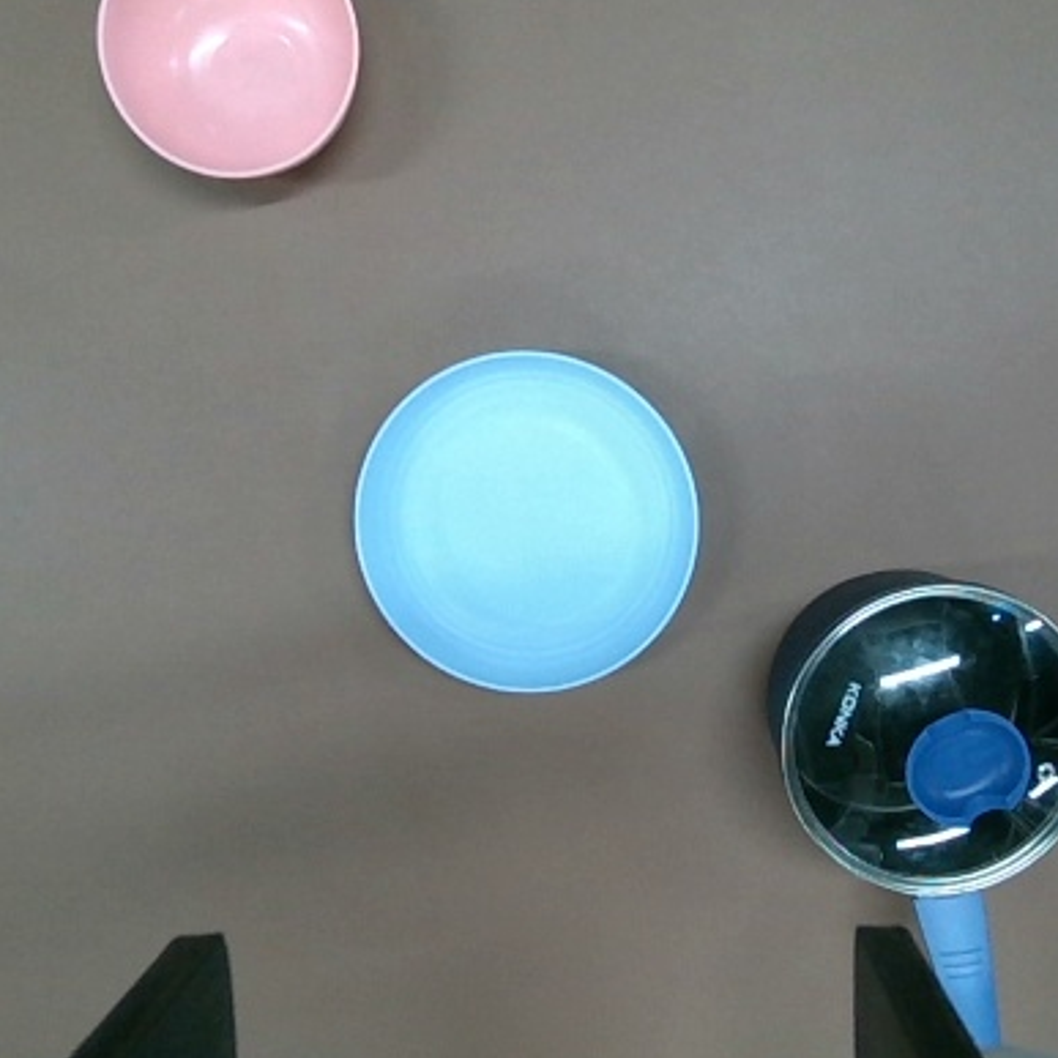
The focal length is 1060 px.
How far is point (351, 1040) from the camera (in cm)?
66.8
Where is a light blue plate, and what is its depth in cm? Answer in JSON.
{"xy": [526, 526], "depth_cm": 63.0}
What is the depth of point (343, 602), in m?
0.639
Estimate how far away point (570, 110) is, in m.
0.599
